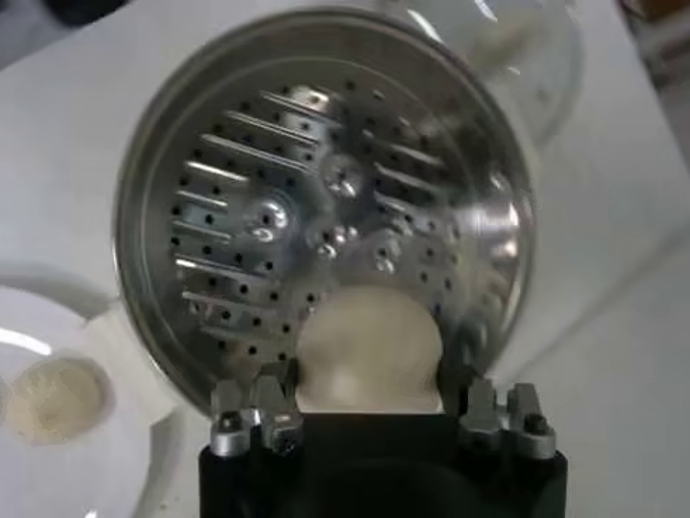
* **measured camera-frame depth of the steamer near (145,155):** 10.8 inches.
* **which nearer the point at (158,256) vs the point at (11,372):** The point at (158,256).
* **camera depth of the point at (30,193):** 17.2 inches.
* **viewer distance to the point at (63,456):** 17.7 inches.
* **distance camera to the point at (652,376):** 20.8 inches.
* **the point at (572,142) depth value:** 22.8 inches.
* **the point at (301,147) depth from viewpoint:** 14.0 inches.
